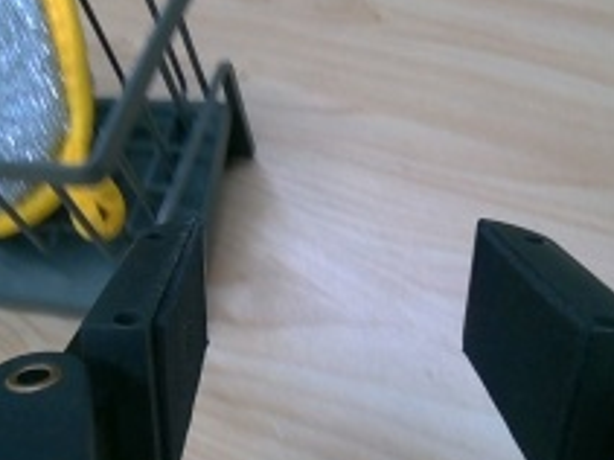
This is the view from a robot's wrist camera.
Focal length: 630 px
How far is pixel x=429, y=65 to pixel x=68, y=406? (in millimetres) Straight line: 281 mm.
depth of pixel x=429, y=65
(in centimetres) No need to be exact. Looks like 31 cm.
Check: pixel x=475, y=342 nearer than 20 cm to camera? Yes.
